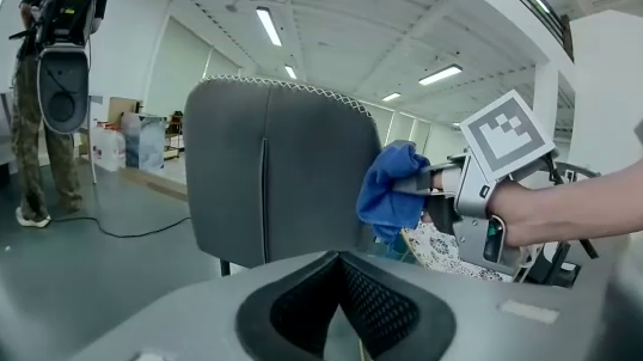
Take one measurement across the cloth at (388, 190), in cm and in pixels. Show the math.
Real size ≈ 9.1 cm
Endpoints: (362, 182), (425, 202)
Size in the image = √((425 - 362)² + (202 - 182)²) = 66 px
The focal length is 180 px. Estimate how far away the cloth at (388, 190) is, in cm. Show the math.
Depth = focal length · real size / size in the image = 180 · 9.1 / 66 = 24.8 cm
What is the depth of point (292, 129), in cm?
23.3
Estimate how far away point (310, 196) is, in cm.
27.0
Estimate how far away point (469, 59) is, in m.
2.360
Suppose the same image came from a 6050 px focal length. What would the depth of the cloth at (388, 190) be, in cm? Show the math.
Depth = focal length · real size / size in the image = 6050 · 9.1 / 66 = 834.2 cm
